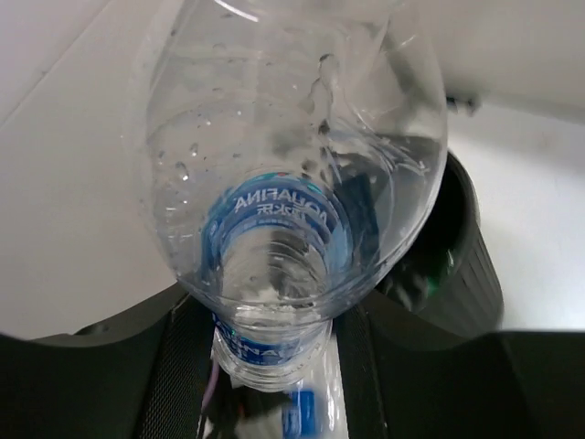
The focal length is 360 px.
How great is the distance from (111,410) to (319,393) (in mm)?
586

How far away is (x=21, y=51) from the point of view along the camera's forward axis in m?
0.455

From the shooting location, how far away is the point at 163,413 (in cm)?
7.9

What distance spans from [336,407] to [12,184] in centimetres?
60.3

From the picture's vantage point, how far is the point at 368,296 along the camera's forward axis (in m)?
0.105

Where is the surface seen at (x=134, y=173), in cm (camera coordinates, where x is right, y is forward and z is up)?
(-26.5, 59.8, 8.7)

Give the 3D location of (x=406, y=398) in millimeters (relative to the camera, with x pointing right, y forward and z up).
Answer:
(18, 57, -28)

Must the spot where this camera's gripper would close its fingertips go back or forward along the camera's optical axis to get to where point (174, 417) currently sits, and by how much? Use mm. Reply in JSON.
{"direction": "back", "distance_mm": 64}

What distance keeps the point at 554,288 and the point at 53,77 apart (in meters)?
0.728

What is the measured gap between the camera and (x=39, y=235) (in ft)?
1.903

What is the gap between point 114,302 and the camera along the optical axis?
2.343 ft

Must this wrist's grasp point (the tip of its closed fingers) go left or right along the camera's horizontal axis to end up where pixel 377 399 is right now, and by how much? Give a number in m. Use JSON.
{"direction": "right", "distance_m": 0.022}

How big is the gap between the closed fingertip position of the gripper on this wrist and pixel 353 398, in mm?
67

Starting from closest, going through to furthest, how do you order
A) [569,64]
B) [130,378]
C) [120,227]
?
[130,378] → [569,64] → [120,227]

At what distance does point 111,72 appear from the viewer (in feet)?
1.686

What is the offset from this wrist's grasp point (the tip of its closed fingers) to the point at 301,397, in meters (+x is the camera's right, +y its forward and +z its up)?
(0.020, 0.415, -0.256)

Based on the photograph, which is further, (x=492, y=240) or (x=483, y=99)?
(x=483, y=99)

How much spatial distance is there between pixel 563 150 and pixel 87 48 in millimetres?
704

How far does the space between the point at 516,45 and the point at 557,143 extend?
6.38 inches

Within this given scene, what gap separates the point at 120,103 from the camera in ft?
1.768

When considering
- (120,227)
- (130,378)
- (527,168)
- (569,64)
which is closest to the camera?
(130,378)

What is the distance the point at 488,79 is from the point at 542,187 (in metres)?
0.216

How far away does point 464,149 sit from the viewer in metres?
0.641

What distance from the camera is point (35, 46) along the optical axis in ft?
1.505

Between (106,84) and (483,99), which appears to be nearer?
(106,84)

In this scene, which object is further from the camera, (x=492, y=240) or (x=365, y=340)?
(x=492, y=240)

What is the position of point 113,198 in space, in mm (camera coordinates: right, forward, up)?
(-306, 608, 46)
